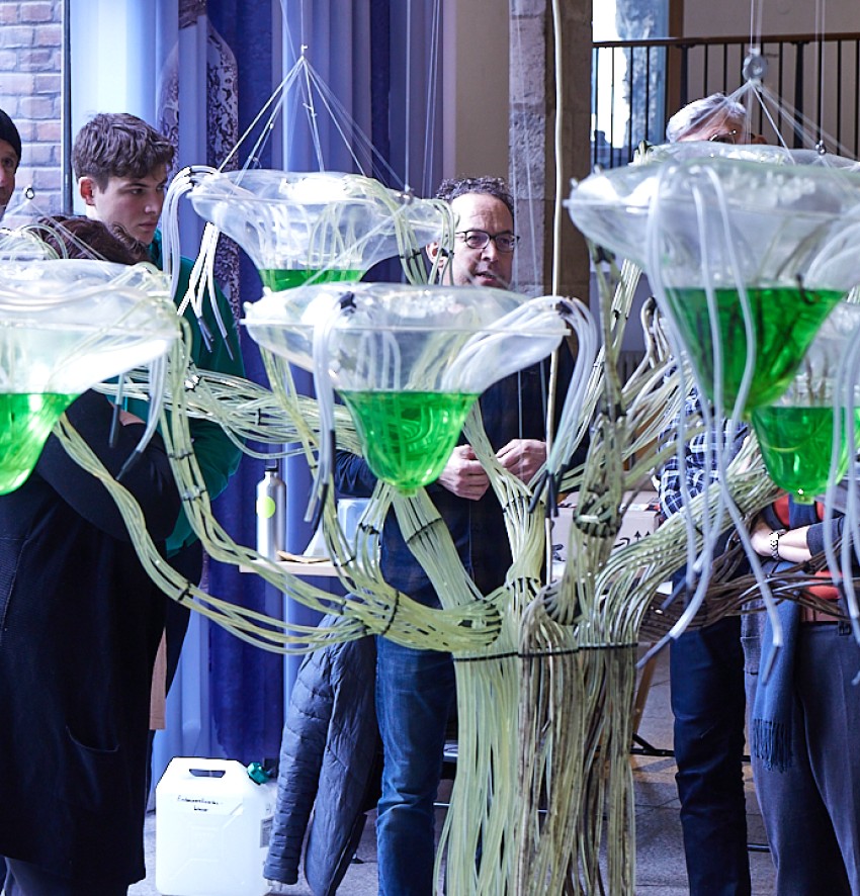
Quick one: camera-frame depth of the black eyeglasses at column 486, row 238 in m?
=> 4.60 m
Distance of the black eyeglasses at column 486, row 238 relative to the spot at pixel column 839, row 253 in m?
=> 2.07 m
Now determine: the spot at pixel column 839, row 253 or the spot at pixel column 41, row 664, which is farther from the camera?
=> The spot at pixel column 41, row 664
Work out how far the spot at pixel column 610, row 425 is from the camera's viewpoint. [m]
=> 2.85 m
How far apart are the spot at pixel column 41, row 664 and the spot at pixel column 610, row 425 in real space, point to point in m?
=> 1.33 m
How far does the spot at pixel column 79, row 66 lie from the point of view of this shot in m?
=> 5.74 m
